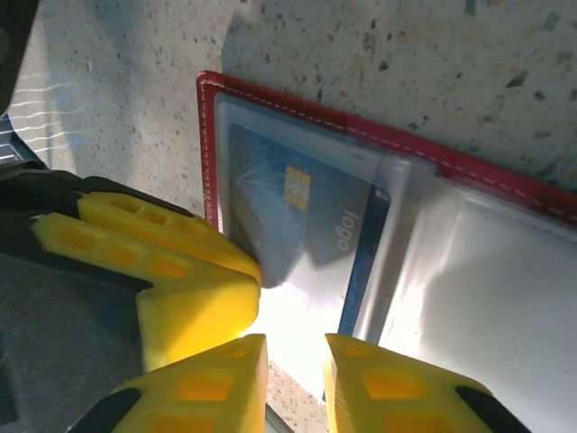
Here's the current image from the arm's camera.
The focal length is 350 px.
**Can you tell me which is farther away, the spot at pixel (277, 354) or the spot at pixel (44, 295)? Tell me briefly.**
Farther: the spot at pixel (277, 354)

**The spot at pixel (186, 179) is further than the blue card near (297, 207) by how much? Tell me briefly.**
Close to 6.0 centimetres.

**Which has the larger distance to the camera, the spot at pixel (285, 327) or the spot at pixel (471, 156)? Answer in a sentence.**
The spot at pixel (285, 327) is deeper.

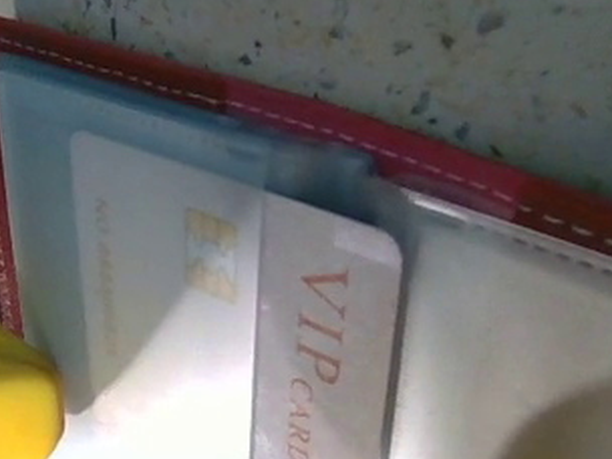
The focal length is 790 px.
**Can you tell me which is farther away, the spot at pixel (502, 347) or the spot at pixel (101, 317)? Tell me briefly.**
Farther: the spot at pixel (101, 317)

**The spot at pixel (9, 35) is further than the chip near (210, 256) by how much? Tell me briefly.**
Close to 2.5 centimetres.

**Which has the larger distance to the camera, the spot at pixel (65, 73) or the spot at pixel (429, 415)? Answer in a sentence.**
The spot at pixel (65, 73) is deeper.

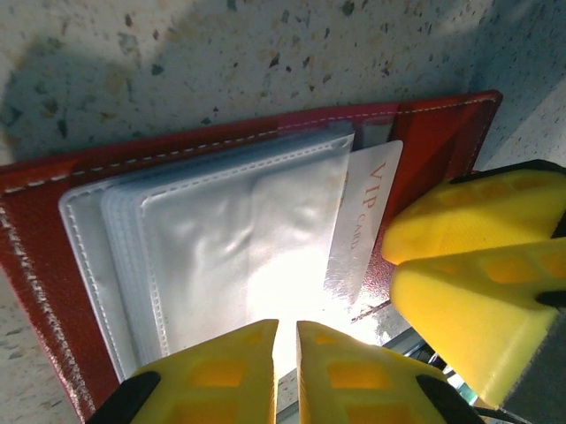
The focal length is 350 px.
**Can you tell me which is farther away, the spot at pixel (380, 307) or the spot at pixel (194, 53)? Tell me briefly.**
Farther: the spot at pixel (380, 307)

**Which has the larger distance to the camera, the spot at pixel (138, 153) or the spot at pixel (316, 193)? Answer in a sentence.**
The spot at pixel (316, 193) is deeper.

